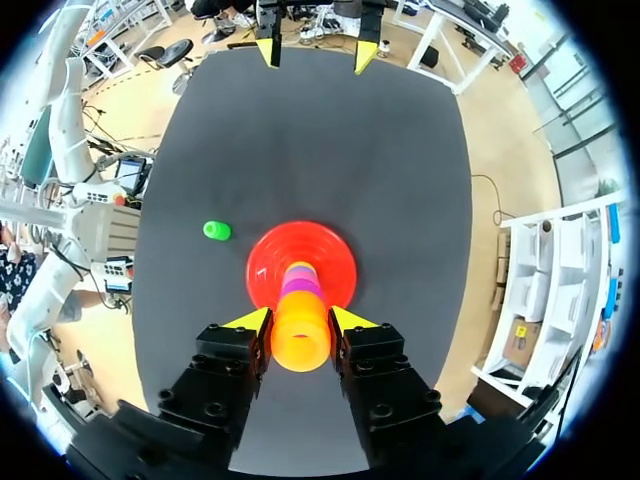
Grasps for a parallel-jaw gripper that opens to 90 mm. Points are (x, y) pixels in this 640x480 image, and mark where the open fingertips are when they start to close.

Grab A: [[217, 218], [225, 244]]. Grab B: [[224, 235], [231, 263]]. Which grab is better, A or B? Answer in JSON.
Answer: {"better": "A", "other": "finger_hits_object"}

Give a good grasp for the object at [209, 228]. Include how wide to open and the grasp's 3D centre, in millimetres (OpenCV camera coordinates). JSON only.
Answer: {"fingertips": [[217, 245], [223, 217]], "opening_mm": 45, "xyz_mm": [-139, -4, 314]}

